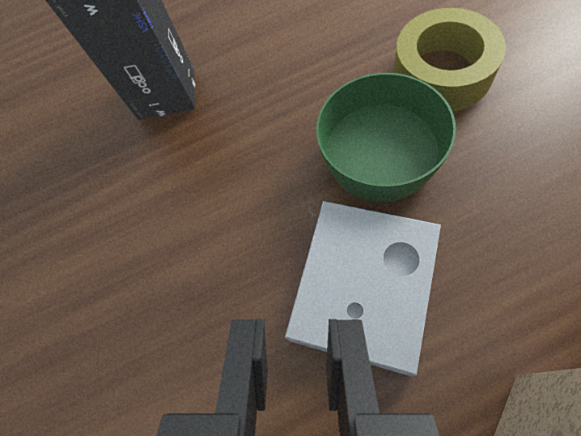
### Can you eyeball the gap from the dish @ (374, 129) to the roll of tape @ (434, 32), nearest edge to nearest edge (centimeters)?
0.6 centimeters

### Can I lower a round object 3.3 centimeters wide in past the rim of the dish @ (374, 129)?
yes

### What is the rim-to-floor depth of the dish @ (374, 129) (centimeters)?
1.8 centimeters

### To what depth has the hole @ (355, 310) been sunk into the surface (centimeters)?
0.3 centimeters

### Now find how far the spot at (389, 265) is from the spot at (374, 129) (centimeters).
7.1 centimeters

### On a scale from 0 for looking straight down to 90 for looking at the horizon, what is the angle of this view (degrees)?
25°

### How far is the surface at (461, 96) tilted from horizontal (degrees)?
90°

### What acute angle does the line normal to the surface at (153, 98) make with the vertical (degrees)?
90°

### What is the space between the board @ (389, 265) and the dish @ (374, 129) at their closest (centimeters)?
0.7 centimeters

